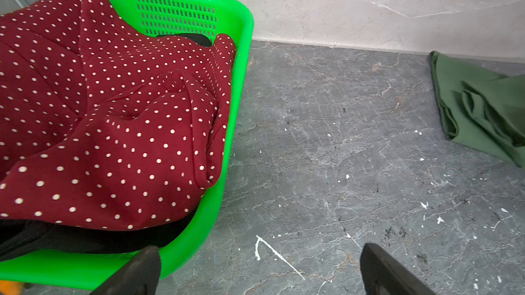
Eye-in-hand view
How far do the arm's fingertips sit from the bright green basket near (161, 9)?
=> roughly 16.1 in
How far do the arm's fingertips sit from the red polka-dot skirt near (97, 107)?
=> roughly 9.4 in
